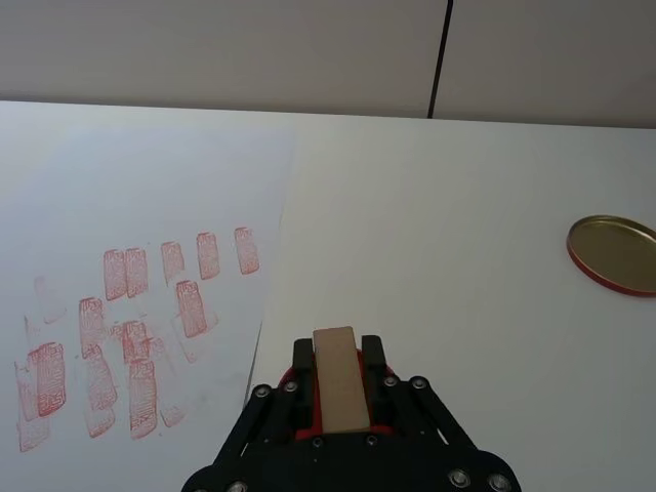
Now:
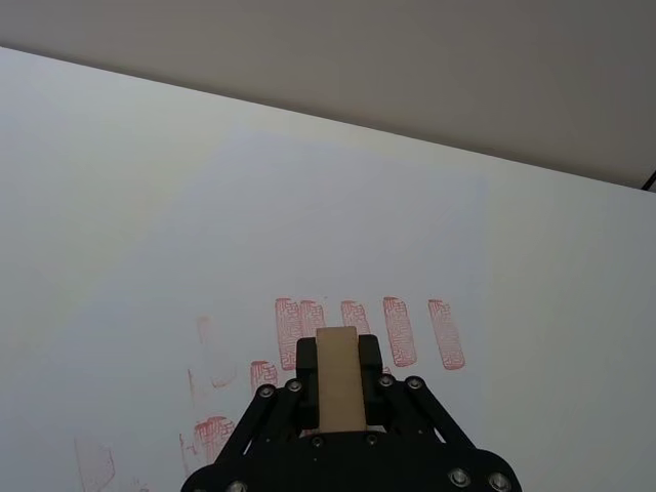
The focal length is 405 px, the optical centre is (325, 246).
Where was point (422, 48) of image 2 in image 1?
[215, 32]
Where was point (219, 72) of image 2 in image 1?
[53, 81]
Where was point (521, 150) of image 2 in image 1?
[323, 105]
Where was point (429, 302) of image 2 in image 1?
[236, 230]
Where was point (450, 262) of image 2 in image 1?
[255, 199]
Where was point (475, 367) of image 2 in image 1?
[267, 268]
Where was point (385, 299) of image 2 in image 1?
[199, 235]
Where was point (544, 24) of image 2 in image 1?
out of view
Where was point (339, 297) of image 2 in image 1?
[159, 242]
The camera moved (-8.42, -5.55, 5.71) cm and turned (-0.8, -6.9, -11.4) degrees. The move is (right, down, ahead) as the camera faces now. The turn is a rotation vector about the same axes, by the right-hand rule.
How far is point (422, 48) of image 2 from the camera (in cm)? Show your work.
Same point in image 1: (215, 32)
Lens distortion: small
Corrected for the turn = (215, 32) rotated by (0.8, 6.9, 11.4) degrees = (309, 16)
Parallax in x = 309 − 422 = -113 px
Pixels from centre = 309 − 325 = -16 px
Depth = (focal length × move right − pixels from centre × move ahead) ÷ parallax = (405 × (-8.42) − (-16) × 5.71) ÷ (-113) = (-3410.1 − (-91.36)) ÷ (-113) = -3318.74 ÷ (-113) = 29.4 cm
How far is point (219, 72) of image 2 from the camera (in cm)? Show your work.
Same point in image 1: (53, 81)
Lens distortion: small
Corrected for the turn = (53, 81) rotated by (0.8, 6.9, 11.4) degrees = (152, 42)
Parallax in x = 152 − 219 = -67 px
Pixels from centre = 152 − 325 = -173 px
Depth = (focal length × move right − pixels from centre × move ahead) ÷ parallax = (405 × (-8.42) − (-173) × 5.71) ÷ (-67) = (-3410.1 − (-987.83)) ÷ (-67) = -2422.27 ÷ (-67) = 36.2 cm
